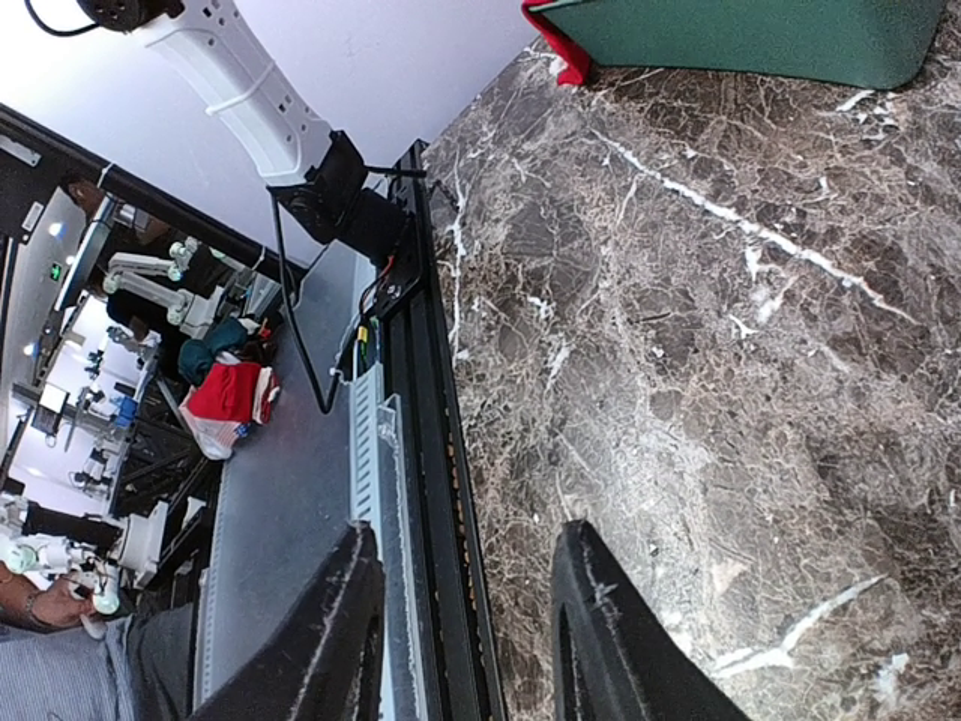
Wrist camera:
end effector lateral offset to the green bin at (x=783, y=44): Right 16.7cm.
remaining fingertip advance to the green bin: 21.8cm.
